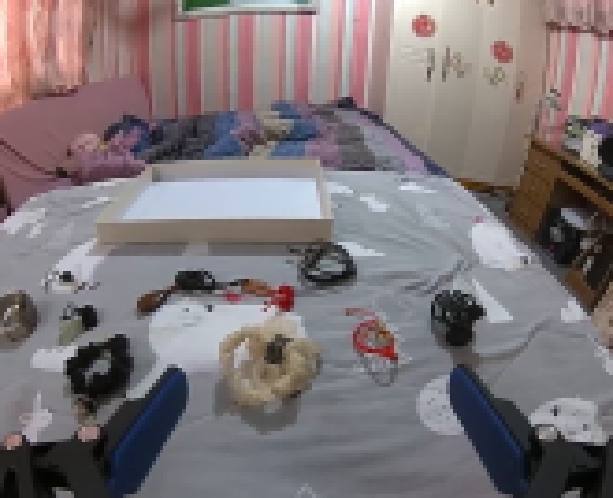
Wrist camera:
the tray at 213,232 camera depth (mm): 380
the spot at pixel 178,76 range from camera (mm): 2558
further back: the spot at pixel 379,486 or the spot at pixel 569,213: spot at pixel 569,213
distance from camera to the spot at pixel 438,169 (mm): 1341
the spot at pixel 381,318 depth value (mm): 292
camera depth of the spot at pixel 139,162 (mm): 1130
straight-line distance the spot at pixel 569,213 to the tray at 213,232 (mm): 2370
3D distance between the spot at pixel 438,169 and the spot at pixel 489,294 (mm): 1169
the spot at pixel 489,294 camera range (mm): 326
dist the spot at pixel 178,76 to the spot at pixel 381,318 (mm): 3167
